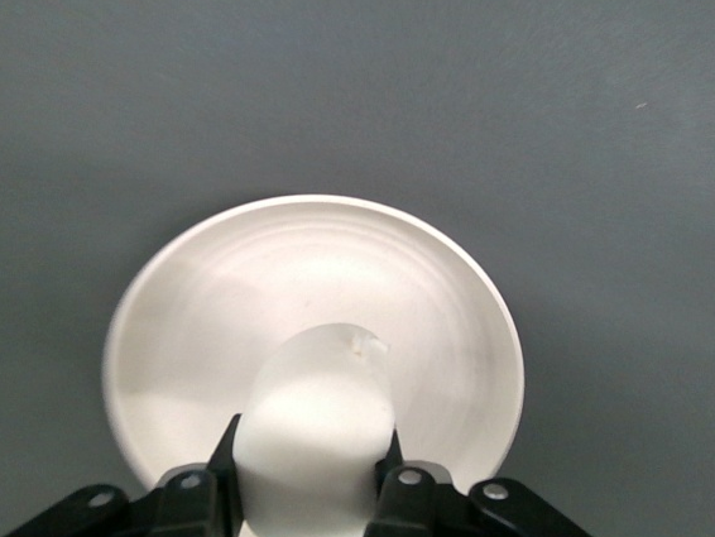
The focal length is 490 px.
Query: Which one is deeper in the image, the point at column 102, row 391 or the point at column 37, row 34? Answer in a sentence.
Result: Of the point at column 37, row 34 and the point at column 102, row 391, the one sitting further away is the point at column 102, row 391.
Query: Which one is deeper in the image, the point at column 66, row 301 or the point at column 220, row 60? Answer in a sentence.
Result: Of the point at column 220, row 60 and the point at column 66, row 301, the one sitting further away is the point at column 66, row 301.
Query: Which one is deeper in the image, the point at column 529, row 296 or the point at column 488, row 36? Answer in a sentence.
Result: Of the point at column 488, row 36 and the point at column 529, row 296, the one sitting further away is the point at column 529, row 296.
Query: Report the depth value at the point at column 591, row 158. [metres] Answer in a sentence.
Result: The point at column 591, row 158 lies at roughly 0.225 meters from the camera.
